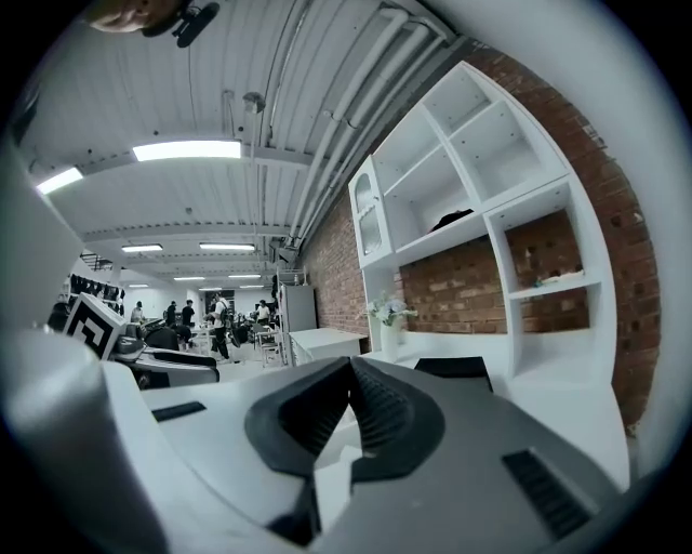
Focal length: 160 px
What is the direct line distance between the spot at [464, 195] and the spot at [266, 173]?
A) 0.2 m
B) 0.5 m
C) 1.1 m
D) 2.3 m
D) 2.3 m
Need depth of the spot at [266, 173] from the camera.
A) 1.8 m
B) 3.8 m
A) 1.8 m
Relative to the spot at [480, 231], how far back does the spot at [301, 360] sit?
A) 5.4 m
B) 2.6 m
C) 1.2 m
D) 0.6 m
C) 1.2 m
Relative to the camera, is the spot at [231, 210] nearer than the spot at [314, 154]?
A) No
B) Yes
A) No
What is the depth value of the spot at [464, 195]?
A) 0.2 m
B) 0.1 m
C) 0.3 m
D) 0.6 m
D) 0.6 m
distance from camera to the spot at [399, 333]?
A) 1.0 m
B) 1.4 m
A) 1.0 m
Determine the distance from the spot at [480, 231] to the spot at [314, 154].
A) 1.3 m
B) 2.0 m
B) 2.0 m
